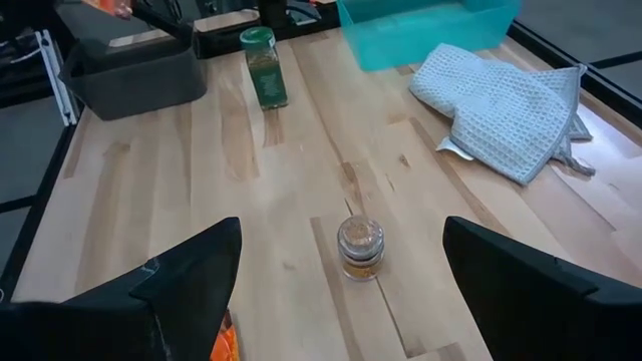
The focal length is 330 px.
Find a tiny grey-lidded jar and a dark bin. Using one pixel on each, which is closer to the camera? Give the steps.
Tiny grey-lidded jar: pixel (359, 236), depth ≈ 26.8 cm
Dark bin: pixel (132, 79), depth ≈ 48.2 cm
Compare the depths: 26.8 < 48.2
Answer: tiny grey-lidded jar
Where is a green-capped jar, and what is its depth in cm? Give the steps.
Location: (257, 36)
Edge pixels: (254, 27), (276, 106)
Span in the image = sqrt((276 - 254)^2 + (106 - 27)^2) = 82 px
True span ≈ 11.0 cm
Distance from the camera = focal length * true span / span in the image = 330 * 11.0 / 82 = 44.3 cm
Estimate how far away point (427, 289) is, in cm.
29.3
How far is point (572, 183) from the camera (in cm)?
34.6
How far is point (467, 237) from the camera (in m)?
0.092
